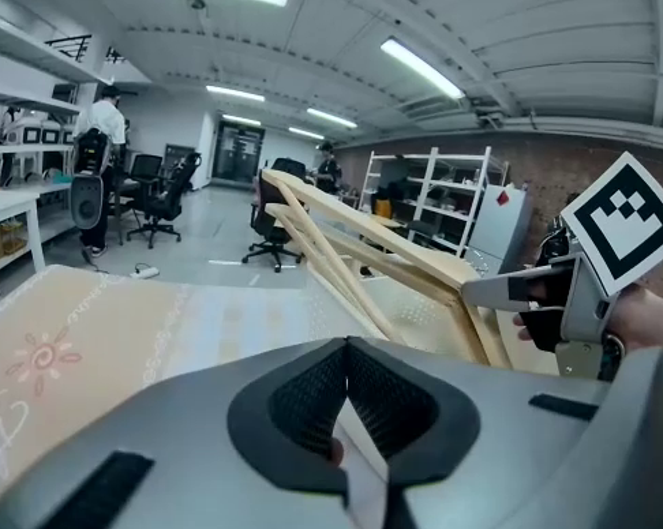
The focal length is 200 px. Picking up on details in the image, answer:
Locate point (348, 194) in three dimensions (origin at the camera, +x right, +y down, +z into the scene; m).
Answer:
(0.452, -1.900, 5.364)

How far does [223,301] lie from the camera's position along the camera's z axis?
35.7cm

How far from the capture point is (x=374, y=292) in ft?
1.07

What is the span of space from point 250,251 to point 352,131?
4.39 metres

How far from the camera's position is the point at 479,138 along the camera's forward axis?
259.3 centimetres

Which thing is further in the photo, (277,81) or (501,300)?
(277,81)

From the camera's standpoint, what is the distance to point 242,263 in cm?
219.4

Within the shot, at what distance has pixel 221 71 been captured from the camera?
2808 millimetres

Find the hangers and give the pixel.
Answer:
(362, 255)

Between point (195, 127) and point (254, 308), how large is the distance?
19.678ft

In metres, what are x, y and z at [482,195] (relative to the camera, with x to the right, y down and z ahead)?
(2.063, -0.895, 2.313)

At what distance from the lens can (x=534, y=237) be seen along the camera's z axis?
2.01 m

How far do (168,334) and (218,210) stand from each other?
4.36 m

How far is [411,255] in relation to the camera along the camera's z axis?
0.20m

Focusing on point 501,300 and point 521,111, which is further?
point 521,111

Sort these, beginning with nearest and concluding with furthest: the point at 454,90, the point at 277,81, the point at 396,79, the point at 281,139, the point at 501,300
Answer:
1. the point at 501,300
2. the point at 454,90
3. the point at 396,79
4. the point at 277,81
5. the point at 281,139

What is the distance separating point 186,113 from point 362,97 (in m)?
4.35

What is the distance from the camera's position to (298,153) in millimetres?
4907
